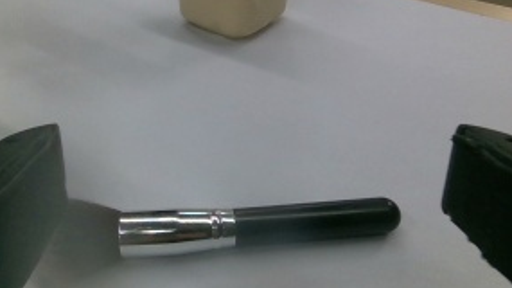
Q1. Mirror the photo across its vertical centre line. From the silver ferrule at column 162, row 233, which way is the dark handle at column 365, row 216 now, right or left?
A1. left

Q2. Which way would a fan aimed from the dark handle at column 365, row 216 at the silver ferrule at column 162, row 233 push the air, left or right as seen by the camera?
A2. left

